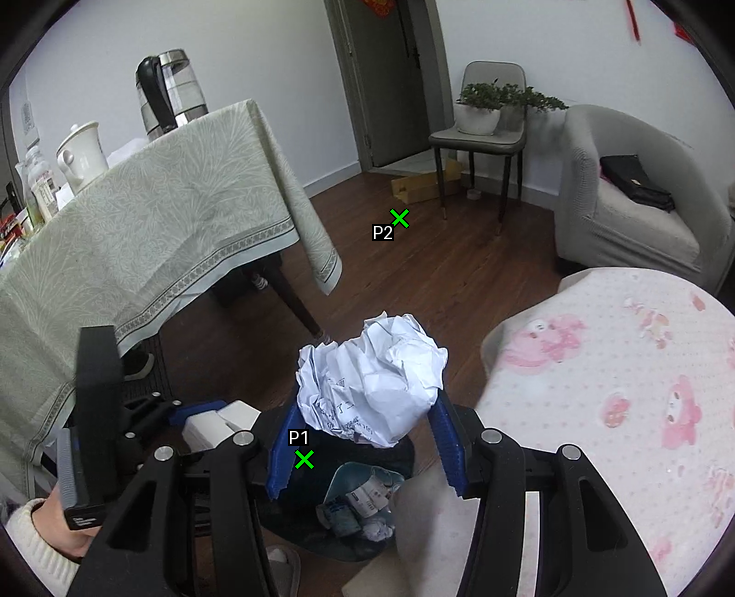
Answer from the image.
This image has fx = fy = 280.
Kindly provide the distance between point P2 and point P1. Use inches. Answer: 48.8 inches
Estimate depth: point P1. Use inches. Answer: 19.5 inches
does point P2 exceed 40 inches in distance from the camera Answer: yes
